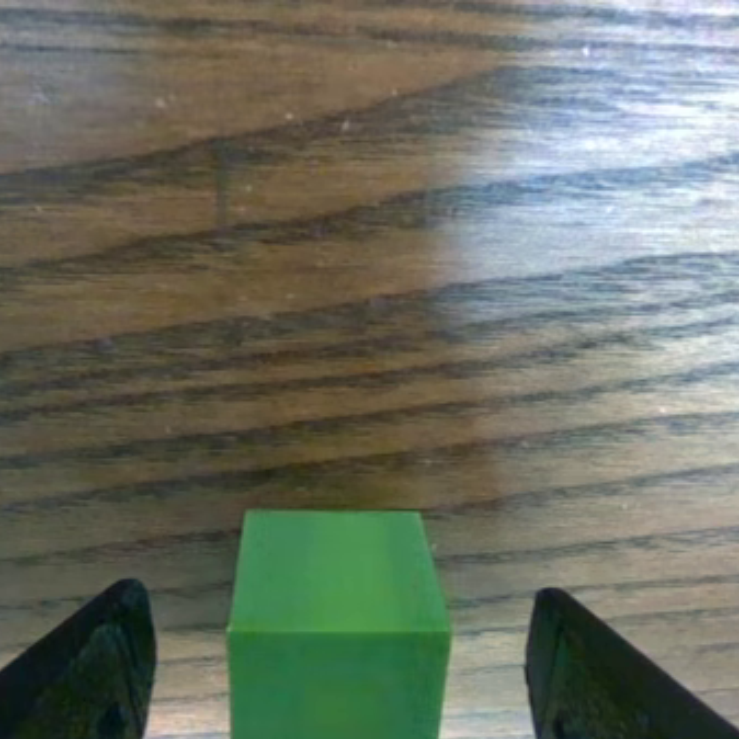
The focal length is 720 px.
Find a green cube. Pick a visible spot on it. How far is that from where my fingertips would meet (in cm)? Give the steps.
Where the fingertips would meet: pixel (338, 622), depth ≈ 9.9 cm
Green cube: pixel (343, 626), depth ≈ 8.1 cm
Ahead = object depth - fingertip depth = 8.1 - 9.9 = -1.8 cm
Right of the fingertips ≈ 0.0 cm
Down from the fingertips ≈ -0.5 cm
Straight-line distance = √(ahead² + right² + down²) = √((-1.8)² + 0.0² + (-0.5)²) = 1.9 cm
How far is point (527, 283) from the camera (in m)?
0.09
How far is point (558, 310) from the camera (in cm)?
9.6
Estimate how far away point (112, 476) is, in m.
0.10
